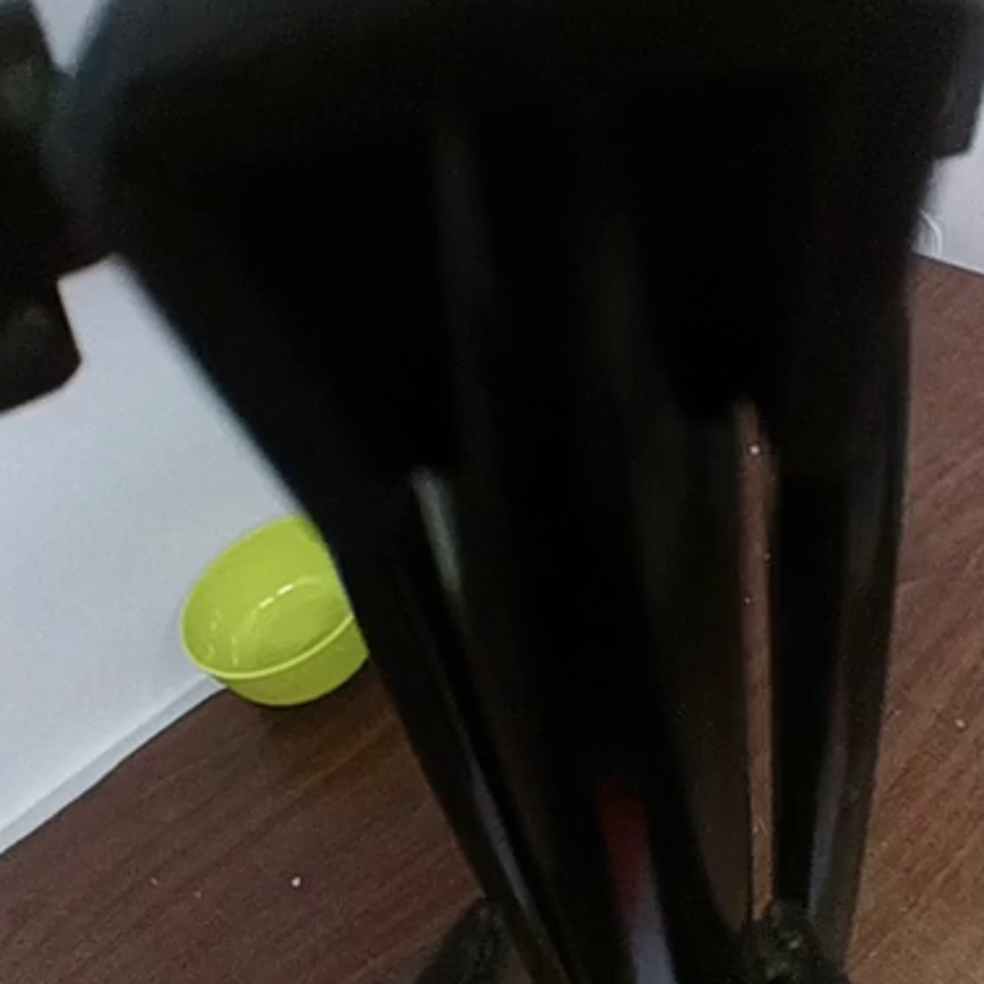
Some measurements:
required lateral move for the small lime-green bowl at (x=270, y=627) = left
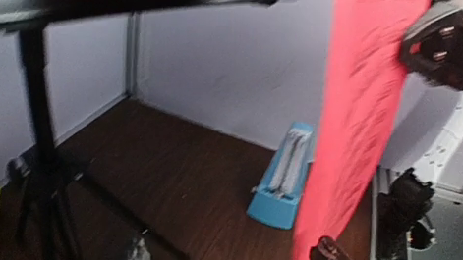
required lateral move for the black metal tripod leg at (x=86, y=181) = left
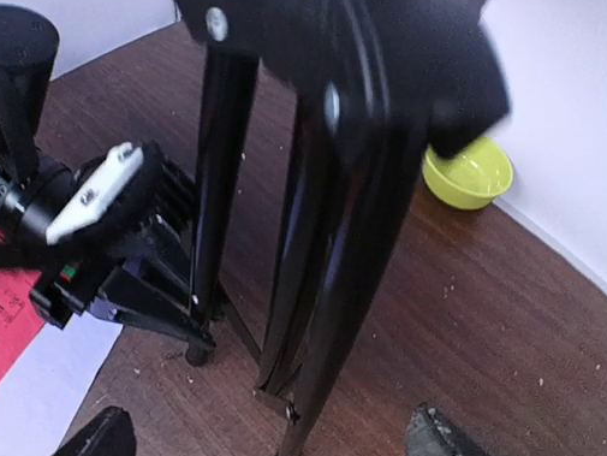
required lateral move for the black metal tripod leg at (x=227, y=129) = left
